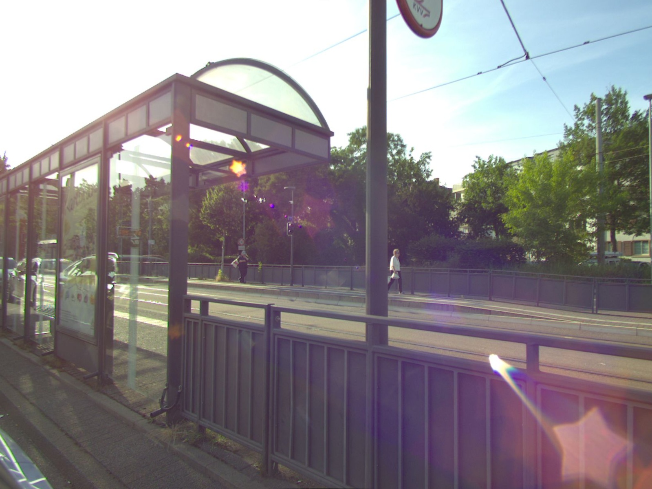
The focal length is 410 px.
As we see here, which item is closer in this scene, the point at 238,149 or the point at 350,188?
the point at 238,149

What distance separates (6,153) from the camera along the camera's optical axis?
14.8 metres

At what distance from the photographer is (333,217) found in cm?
3099

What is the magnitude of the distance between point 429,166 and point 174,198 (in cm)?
4106

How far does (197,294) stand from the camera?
18.5 m

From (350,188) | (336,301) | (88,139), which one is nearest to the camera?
(88,139)

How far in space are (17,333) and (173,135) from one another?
5.79 metres

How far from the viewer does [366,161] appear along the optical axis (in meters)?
1.89

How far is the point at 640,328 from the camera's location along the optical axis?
8276 mm

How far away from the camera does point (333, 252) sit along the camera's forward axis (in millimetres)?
32355

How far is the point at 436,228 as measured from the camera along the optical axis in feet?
115

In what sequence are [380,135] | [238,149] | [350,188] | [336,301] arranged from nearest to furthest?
1. [380,135]
2. [238,149]
3. [336,301]
4. [350,188]

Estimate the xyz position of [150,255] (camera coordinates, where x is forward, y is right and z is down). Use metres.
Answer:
(49.81, -21.43, 1.27)

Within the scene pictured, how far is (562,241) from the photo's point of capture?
2197cm

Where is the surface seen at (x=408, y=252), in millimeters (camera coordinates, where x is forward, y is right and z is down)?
(28758, 5812, 549)

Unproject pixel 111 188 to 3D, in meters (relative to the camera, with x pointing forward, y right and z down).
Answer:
(3.96, -2.08, -0.53)

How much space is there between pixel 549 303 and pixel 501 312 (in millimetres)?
2710

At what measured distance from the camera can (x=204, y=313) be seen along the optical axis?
37.3ft

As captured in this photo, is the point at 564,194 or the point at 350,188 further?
the point at 350,188

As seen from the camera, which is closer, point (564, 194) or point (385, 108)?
point (385, 108)

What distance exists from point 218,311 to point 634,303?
37.0 feet

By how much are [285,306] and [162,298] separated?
5.89 m

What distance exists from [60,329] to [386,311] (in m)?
8.17
